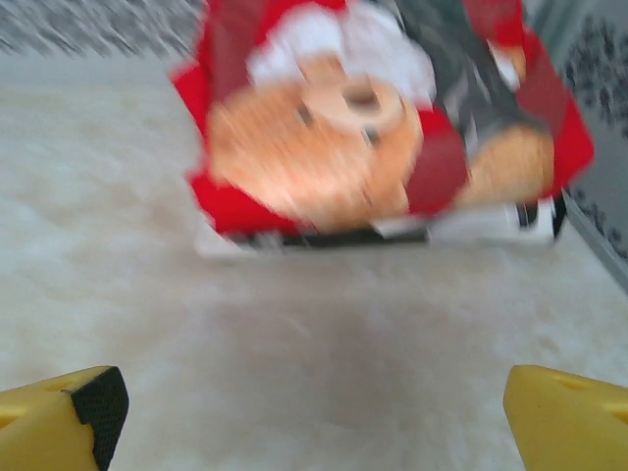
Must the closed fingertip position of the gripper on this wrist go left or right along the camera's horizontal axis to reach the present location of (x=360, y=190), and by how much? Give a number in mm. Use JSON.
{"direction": "right", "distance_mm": 23}

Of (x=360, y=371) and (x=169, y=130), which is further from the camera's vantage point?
(x=169, y=130)

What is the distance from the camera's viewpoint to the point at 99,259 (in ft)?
0.880

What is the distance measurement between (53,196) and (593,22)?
1.742 ft

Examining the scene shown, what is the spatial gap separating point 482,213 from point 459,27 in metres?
0.122

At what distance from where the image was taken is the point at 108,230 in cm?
28.7

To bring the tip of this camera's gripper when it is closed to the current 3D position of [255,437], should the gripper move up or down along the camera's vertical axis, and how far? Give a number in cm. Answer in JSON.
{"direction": "down", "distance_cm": 6.6}

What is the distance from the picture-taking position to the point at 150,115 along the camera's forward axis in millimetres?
399

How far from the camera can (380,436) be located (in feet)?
0.661

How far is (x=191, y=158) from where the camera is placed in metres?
0.353

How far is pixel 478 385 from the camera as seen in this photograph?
22.4 cm

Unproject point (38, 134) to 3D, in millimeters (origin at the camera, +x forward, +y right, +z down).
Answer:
(364, -262, -100)

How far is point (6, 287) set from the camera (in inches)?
9.73

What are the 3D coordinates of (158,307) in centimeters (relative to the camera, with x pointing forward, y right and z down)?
(24.5, -9.9, 4.3)

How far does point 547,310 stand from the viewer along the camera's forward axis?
263 mm

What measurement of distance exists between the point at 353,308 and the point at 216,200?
116mm

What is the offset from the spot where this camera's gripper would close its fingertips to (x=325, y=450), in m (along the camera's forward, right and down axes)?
(0.102, 0.005, 0.072)

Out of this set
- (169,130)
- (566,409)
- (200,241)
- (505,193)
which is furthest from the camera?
(169,130)

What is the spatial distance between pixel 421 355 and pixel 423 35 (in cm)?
20.3

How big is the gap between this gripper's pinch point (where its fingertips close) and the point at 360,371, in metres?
0.141

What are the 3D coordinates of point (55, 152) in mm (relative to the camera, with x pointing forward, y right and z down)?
(347, -235, -79)

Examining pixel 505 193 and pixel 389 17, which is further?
pixel 389 17

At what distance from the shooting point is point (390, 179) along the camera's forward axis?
20.0 centimetres

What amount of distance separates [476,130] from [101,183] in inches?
11.45

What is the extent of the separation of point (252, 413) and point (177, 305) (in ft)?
0.281

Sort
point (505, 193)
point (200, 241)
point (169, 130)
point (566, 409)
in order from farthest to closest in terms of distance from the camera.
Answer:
point (169, 130) > point (200, 241) > point (505, 193) > point (566, 409)

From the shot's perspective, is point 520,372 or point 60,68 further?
point 60,68
